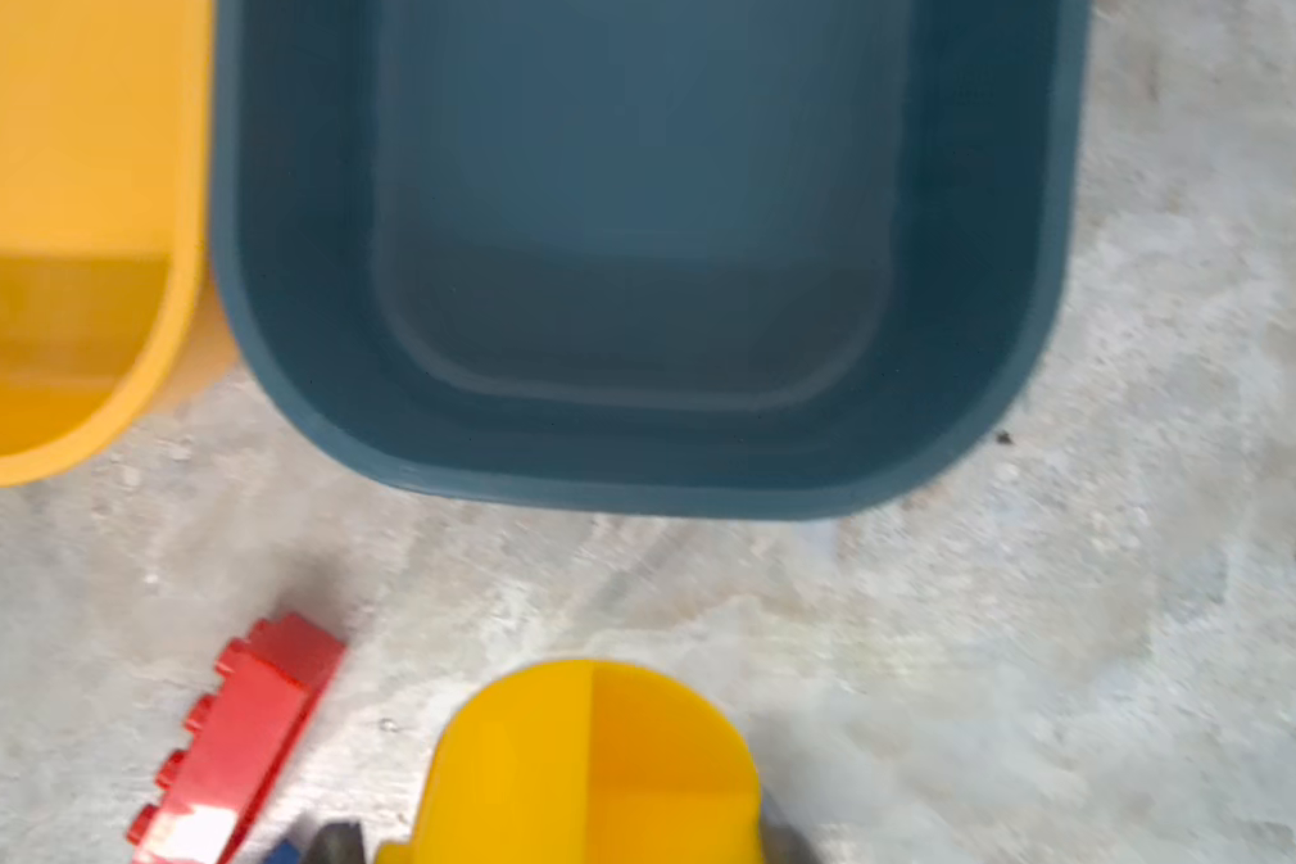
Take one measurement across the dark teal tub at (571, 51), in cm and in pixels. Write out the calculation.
Actual span ≈ 16.1 cm
Edge pixels: (218, 38), (1082, 70)
Span in pixels = sqrt((1082 - 218)^2 + (70 - 38)^2) = 865 px
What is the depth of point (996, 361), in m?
0.16
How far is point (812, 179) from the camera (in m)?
0.22
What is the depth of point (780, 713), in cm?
23.2
